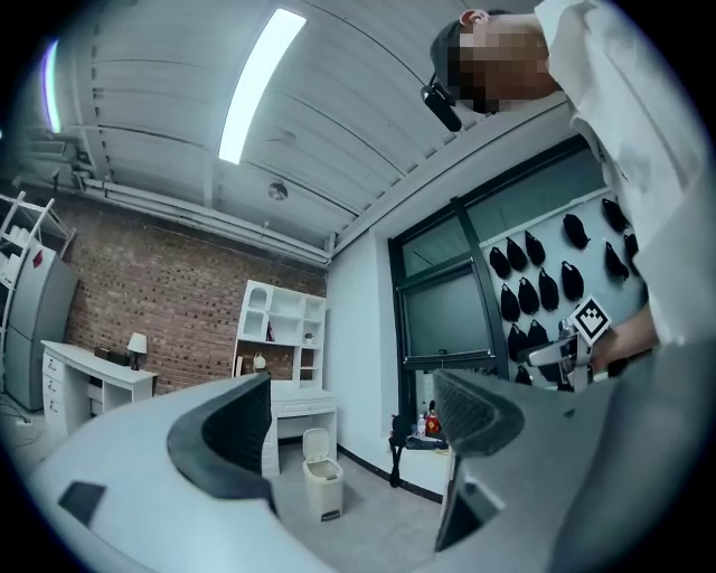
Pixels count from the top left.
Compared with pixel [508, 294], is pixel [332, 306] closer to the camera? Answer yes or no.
no

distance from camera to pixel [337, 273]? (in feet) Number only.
8

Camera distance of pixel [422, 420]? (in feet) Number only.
4

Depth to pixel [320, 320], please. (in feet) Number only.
7

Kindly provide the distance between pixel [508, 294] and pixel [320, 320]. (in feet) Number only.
7

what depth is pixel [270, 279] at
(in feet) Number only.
7

